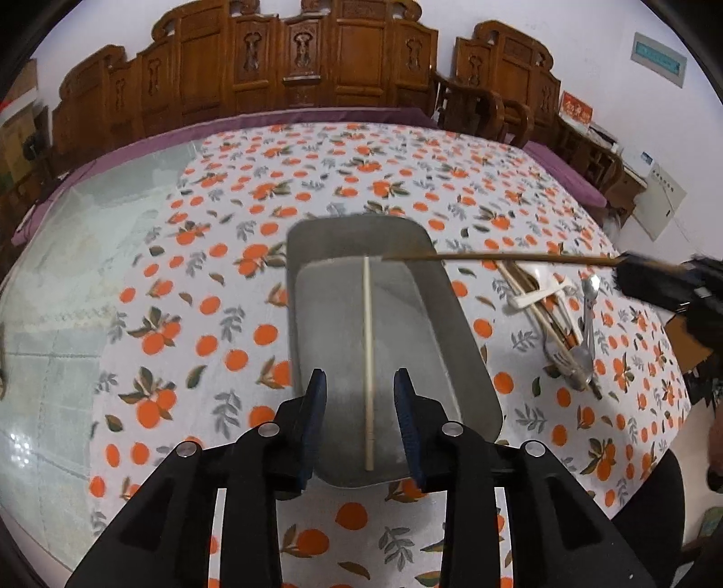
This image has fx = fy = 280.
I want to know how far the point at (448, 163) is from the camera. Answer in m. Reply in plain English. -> The range from the camera to the point at (448, 163) is 0.455 m.
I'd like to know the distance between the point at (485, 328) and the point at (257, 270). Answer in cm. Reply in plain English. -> Straight-line distance, the point at (485, 328) to the point at (257, 270): 23.1 cm.
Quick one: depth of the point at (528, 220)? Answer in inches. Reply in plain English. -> The point at (528, 220) lies at roughly 14.9 in from the camera.
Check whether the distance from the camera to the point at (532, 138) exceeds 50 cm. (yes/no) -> yes
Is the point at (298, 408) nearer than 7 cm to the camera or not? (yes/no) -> no
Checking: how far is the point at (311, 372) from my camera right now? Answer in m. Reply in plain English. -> Measured from the camera, the point at (311, 372) is 0.207 m away.
